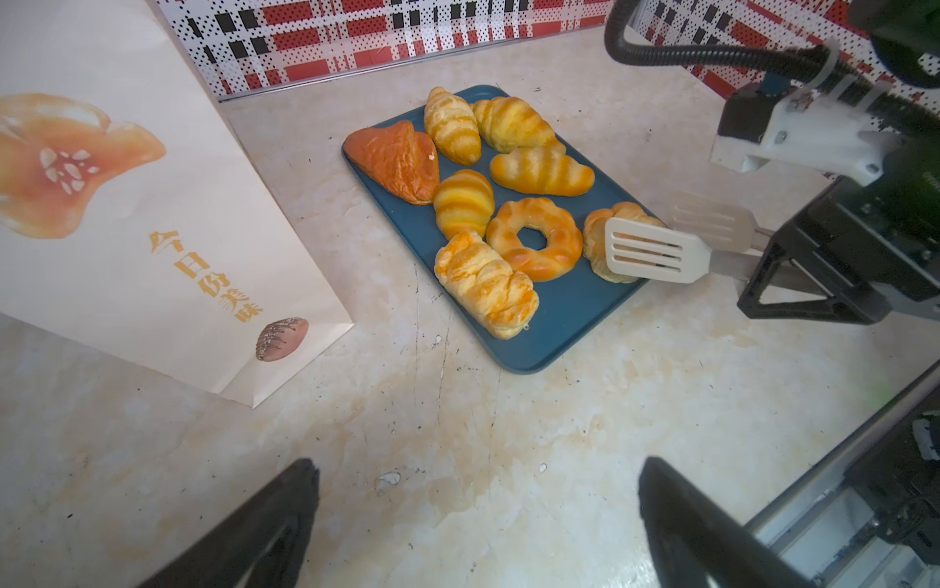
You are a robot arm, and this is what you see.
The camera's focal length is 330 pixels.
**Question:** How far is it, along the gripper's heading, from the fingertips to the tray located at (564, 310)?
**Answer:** The gripper's remaining advance to be level with the tray located at (564, 310) is 9.4 in.

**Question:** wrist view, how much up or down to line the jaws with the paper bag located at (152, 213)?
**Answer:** In the end effector frame, the vertical misalignment between the approach axis and the paper bag located at (152, 213) is 1.9 in up.

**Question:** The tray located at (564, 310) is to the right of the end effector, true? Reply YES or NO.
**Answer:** YES

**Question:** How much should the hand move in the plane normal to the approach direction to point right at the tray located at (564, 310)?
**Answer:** The alignment correction needed for the tray located at (564, 310) in gripper coordinates is 3.8 in right and 3.4 in down.

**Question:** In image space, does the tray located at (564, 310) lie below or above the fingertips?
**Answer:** The tray located at (564, 310) appears above the fingertips in the photo.

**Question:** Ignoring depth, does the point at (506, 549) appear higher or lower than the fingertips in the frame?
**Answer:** In the frame, the point at (506, 549) appears lower than the fingertips.

